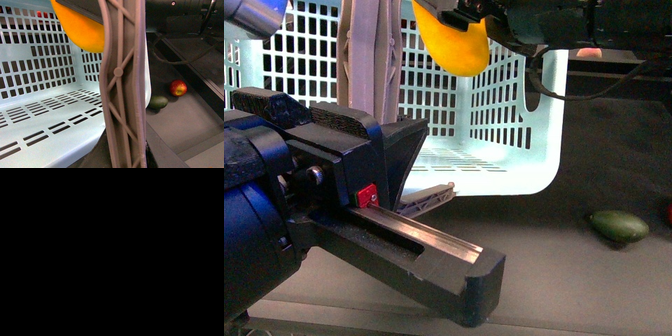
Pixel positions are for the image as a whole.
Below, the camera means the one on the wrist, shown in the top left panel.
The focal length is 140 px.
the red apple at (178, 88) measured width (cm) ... 8.2
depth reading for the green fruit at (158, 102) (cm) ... 60.8
